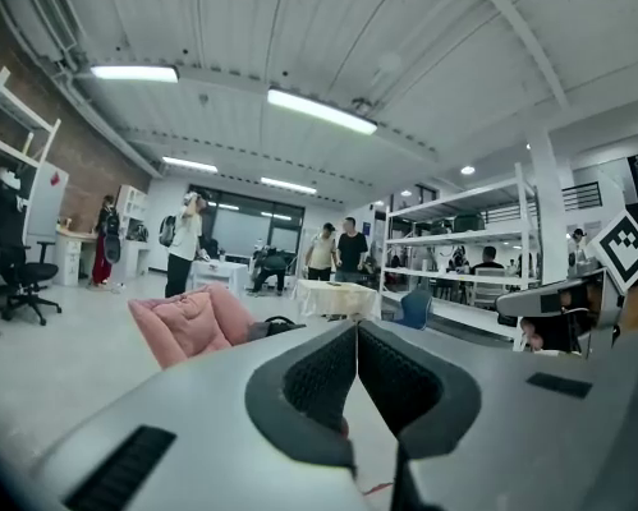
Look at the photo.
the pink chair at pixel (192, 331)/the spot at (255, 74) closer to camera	the pink chair at pixel (192, 331)
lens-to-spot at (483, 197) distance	1.48m
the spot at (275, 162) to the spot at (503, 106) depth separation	2.62m
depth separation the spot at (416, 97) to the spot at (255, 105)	0.62m
